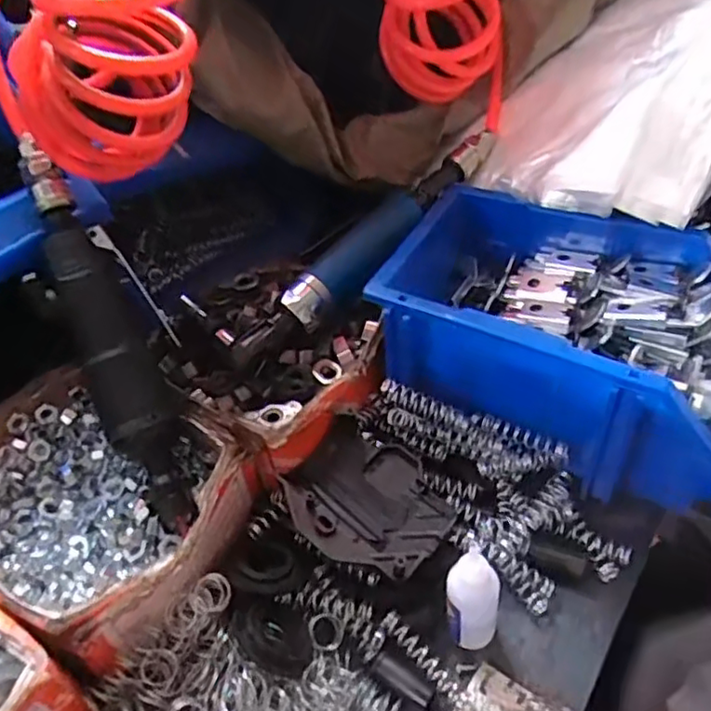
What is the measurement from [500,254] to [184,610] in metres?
0.323

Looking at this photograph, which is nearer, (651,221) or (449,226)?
(651,221)

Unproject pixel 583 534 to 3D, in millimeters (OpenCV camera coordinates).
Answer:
(135, 106, 371)

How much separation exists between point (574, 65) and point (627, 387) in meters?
0.279

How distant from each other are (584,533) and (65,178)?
38.3 cm

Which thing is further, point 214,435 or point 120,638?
point 214,435

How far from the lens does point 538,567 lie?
0.360m

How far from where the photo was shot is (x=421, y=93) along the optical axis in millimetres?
498

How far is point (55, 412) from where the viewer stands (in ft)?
1.390

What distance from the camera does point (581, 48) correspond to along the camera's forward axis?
47.2cm

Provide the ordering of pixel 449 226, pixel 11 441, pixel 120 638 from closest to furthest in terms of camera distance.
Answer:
pixel 120 638
pixel 11 441
pixel 449 226

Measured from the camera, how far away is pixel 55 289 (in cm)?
37.0

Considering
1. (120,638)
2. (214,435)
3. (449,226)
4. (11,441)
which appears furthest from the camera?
(449,226)

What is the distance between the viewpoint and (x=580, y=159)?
0.394 m

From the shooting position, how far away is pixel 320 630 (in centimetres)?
34.8

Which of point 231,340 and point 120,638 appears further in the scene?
point 231,340

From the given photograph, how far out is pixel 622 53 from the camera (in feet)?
1.451

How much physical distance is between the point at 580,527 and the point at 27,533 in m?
0.331

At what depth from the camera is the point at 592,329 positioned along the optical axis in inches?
15.31

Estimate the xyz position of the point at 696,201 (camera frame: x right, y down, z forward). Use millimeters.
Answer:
(208, -94, 378)

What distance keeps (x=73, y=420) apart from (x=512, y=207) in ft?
1.099

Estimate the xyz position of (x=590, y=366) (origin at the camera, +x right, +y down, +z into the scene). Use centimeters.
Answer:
(12.2, 0.6, 32.6)

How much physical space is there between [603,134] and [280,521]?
0.312 m
